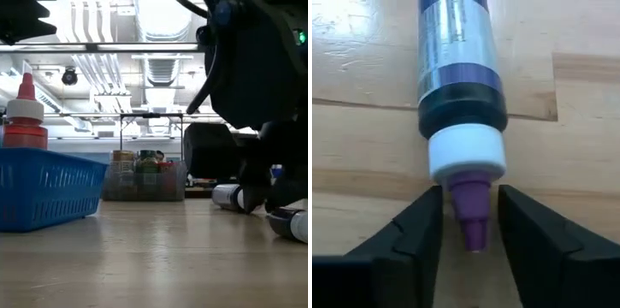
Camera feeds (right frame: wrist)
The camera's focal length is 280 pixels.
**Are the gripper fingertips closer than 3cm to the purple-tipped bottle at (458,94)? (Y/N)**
N

